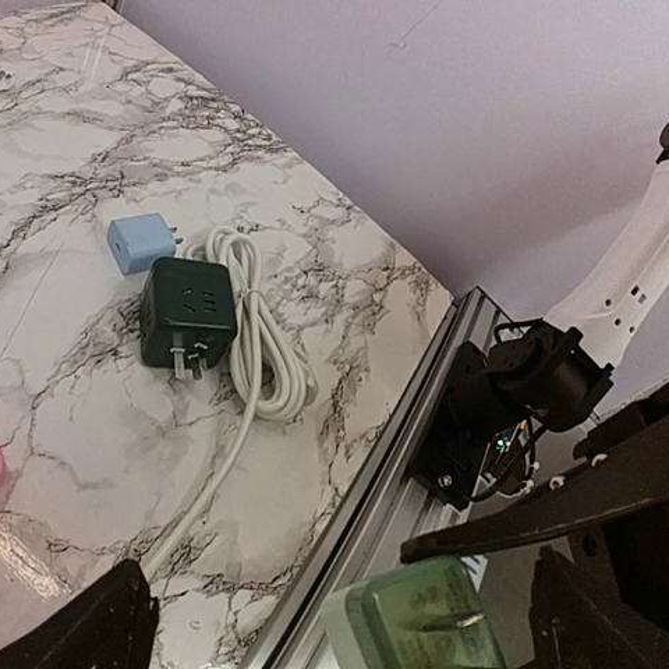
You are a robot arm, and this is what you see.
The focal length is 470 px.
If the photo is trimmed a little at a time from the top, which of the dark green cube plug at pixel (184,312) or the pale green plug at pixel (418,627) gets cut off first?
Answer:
The dark green cube plug.
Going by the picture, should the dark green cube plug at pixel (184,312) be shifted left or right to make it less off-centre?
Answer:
Right.
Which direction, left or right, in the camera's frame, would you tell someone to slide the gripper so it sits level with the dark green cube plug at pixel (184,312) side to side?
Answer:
Left.
